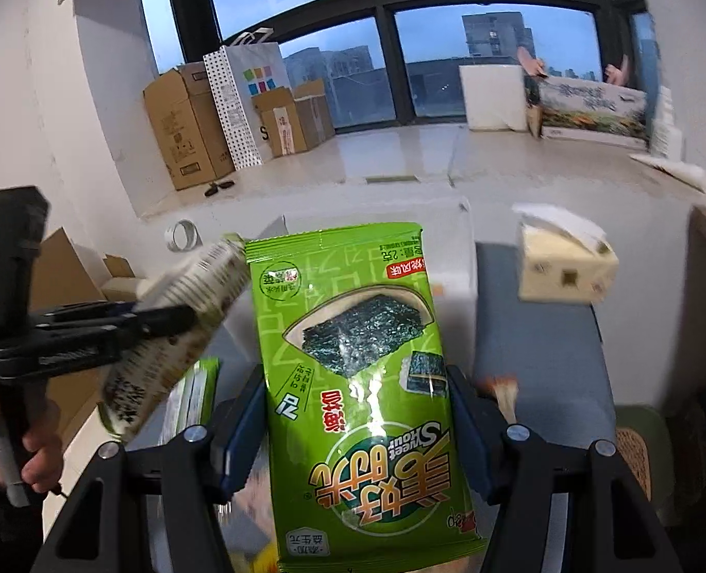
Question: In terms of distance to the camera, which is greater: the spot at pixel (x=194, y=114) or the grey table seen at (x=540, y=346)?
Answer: The spot at pixel (x=194, y=114)

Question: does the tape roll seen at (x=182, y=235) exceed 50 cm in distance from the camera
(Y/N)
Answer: Y

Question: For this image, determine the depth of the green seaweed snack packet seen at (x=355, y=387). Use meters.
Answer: ~0.103 m

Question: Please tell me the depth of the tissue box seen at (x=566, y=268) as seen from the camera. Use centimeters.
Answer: ~32.3 cm

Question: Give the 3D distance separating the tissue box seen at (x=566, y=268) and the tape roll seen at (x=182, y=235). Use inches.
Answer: ~31.9 in

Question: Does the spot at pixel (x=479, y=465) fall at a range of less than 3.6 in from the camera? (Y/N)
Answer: Y

